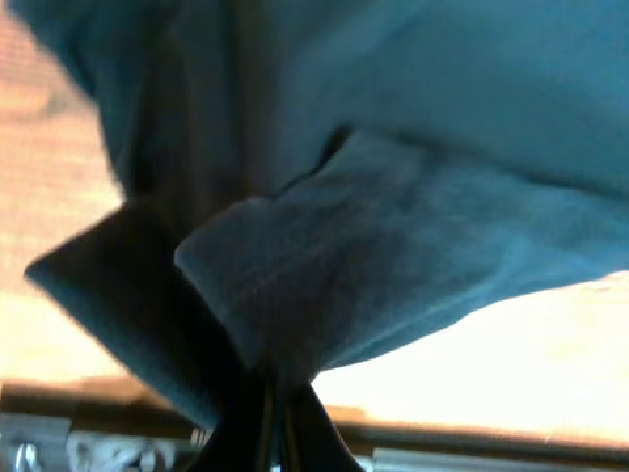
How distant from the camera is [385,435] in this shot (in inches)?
12.30

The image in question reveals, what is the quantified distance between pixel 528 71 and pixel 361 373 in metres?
0.19

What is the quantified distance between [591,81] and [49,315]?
0.29 metres

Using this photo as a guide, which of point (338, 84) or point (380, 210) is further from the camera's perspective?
point (380, 210)

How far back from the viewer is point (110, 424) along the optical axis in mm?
253

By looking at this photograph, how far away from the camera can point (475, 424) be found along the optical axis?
31.3 centimetres

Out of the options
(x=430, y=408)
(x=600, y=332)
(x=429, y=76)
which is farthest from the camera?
(x=430, y=408)

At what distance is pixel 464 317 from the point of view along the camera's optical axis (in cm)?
25.2

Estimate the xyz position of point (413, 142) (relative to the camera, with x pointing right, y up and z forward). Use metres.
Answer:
(0.043, 0.041, 0.192)

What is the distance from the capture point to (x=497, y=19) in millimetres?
168

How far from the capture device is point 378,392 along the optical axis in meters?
0.29

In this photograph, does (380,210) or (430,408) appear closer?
(380,210)

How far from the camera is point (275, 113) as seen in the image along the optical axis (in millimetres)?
172

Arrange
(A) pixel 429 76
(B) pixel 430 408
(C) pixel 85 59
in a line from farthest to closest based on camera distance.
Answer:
(B) pixel 430 408
(A) pixel 429 76
(C) pixel 85 59

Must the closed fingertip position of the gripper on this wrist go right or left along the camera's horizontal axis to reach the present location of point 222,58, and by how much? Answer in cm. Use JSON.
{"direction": "left", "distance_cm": 2.6}

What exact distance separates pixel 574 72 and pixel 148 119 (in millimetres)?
174

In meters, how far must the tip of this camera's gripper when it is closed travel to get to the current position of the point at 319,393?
0.20

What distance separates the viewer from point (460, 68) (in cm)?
17.7

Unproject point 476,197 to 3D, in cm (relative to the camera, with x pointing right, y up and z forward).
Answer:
(7.4, 1.8, 20.3)

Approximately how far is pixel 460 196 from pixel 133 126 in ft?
0.48

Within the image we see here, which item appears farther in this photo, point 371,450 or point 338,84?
point 371,450

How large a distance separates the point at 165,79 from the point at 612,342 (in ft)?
0.95

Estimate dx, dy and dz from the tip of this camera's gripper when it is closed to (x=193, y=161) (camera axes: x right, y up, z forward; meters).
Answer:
(-0.042, 0.065, 0.081)

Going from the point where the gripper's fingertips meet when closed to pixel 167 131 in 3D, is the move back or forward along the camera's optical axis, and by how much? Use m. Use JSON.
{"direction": "forward", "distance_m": 0.075}

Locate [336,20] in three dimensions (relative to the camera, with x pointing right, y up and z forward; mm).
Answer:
(8, 79, 157)

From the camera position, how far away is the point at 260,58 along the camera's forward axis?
161mm

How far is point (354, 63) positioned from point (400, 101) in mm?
26
